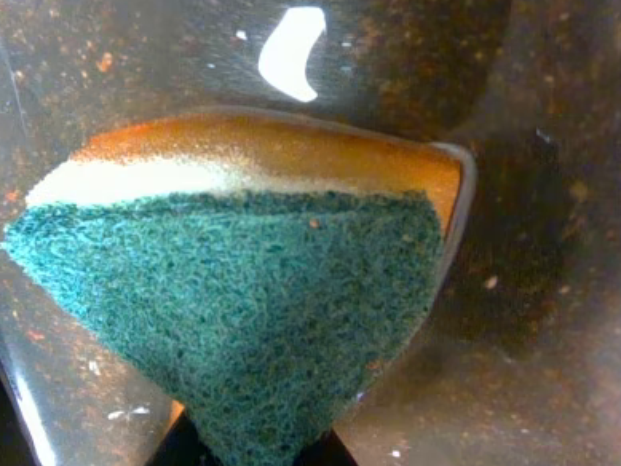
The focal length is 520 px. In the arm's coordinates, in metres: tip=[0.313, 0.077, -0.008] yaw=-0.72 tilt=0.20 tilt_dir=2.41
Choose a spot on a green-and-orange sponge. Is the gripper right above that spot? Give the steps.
Green-and-orange sponge: at (241, 286)
Going straight down, the gripper lands at: (252, 399)
Offset right in the picture ≈ 0.002 m
Offset up in the picture ≈ 0.036 m
Picture right, in the arm's axes = (cos(yaw), sin(yaw)) = (cos(-0.72), sin(-0.72)) = (0.752, -0.659)
Picture up, in the arm's axes = (-sin(yaw), cos(yaw)) = (0.659, 0.752)
Move = offset right * picture right + offset up * picture up = 0.002 * (0.752, -0.659) + 0.036 * (0.659, 0.752) = (0.025, 0.026) m
New position = tip + move = (0.313, 0.077) + (0.025, 0.026) = (0.338, 0.103) m
Length of the move = sqrt(0.025^2 + 0.026^2) = 0.036 m
Lined up (within 0.02 m)? 0.036 >= 0.02, so no
